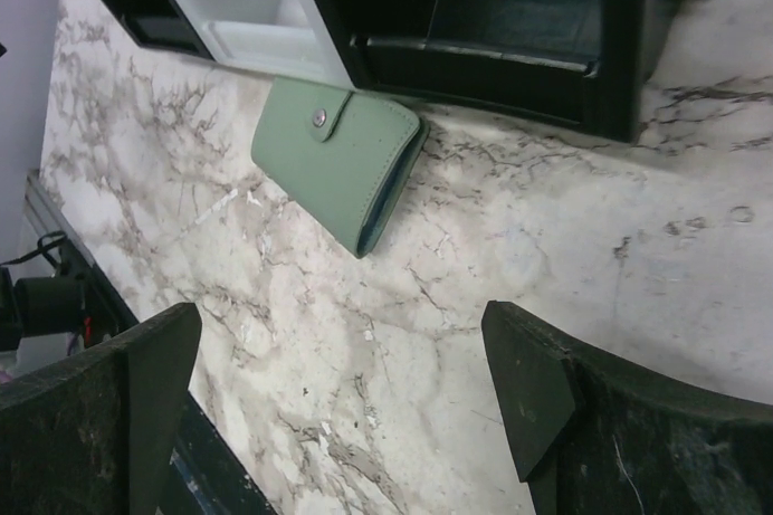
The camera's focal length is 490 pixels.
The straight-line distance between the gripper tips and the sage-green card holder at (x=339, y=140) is 4.6 in.
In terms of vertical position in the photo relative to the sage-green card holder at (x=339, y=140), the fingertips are further down.
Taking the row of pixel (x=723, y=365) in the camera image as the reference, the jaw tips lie above it.
